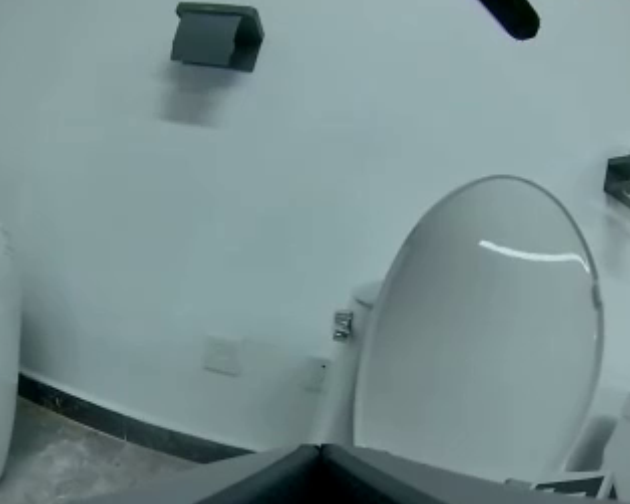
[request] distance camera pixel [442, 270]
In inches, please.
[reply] 14.5 in.
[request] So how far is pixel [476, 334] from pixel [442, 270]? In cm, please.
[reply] Close to 9.7 cm.
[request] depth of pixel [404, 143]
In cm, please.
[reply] Roughly 69.5 cm.
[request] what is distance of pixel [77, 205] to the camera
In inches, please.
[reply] 28.6 in or so.
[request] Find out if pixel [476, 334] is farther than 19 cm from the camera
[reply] Yes
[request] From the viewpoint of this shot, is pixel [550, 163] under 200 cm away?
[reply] Yes
